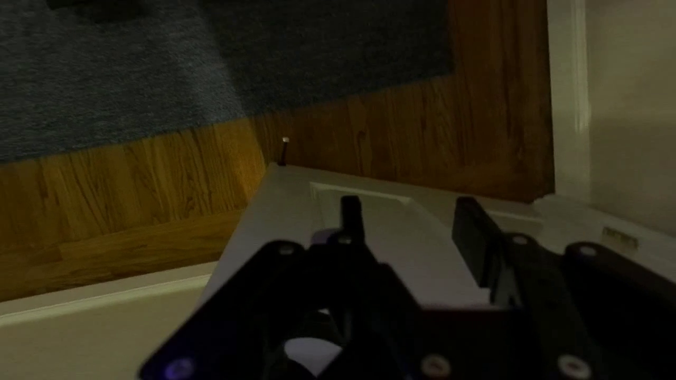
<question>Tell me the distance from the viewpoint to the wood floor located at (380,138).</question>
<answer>About 113.0 cm from the camera.</answer>
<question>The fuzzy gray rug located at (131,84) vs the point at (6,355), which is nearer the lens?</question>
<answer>The closer one is the point at (6,355).</answer>
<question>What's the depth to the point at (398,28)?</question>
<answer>Depth: 105.9 cm.</answer>
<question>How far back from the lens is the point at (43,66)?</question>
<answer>Its depth is about 98.9 cm.</answer>
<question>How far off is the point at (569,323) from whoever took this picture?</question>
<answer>8.1 cm.</answer>
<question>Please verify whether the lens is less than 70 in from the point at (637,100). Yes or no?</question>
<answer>yes</answer>
